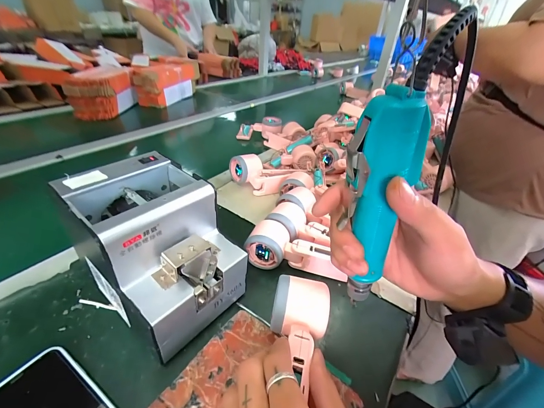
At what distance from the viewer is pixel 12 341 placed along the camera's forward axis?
281 millimetres

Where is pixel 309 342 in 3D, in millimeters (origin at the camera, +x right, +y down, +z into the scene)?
(33, 122, 234)

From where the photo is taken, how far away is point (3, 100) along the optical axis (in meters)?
0.79

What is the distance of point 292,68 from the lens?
5.926ft

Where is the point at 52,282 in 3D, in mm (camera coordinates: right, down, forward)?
(-275, 98, 332)

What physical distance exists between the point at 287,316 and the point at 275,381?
0.08 meters

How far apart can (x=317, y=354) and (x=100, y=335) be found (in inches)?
9.50

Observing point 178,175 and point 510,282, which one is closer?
point 510,282

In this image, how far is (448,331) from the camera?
0.24m

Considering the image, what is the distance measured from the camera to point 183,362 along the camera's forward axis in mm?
283

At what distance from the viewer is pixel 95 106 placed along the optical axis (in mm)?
760

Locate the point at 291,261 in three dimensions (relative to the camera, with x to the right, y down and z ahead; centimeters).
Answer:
(2.8, 8.3, 38.7)

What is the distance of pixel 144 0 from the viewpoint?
3.993 feet

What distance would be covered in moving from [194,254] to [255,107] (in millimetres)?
895

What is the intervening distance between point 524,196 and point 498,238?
102 millimetres

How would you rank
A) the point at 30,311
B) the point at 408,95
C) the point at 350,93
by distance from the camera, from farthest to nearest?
the point at 350,93 → the point at 30,311 → the point at 408,95

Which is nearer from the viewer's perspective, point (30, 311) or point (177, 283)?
point (177, 283)

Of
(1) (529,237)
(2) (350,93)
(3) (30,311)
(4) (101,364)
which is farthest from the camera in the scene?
(2) (350,93)

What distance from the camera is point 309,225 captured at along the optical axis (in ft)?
1.36

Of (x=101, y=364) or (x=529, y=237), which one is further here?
(x=529, y=237)

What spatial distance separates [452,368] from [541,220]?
0.57 m

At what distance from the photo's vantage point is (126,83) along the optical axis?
2.760ft

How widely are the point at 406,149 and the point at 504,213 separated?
0.54m
